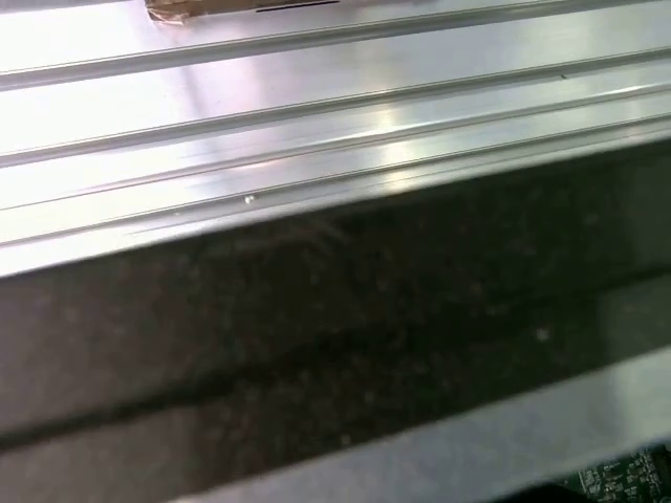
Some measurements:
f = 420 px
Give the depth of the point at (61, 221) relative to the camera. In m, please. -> 0.188 m
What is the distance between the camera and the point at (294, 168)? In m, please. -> 0.204 m
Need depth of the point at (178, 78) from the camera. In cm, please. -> 20.1 cm
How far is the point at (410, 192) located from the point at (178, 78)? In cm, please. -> 12.7 cm
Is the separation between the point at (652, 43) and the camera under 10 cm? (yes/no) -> no
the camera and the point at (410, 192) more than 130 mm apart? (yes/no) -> yes
